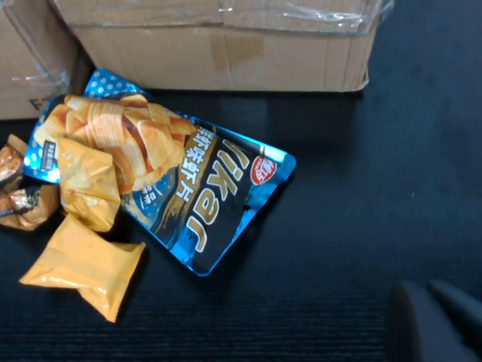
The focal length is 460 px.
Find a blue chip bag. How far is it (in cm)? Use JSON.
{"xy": [194, 180], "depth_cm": 39.8}
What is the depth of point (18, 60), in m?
0.43
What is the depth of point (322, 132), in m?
0.47
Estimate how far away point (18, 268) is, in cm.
42.5
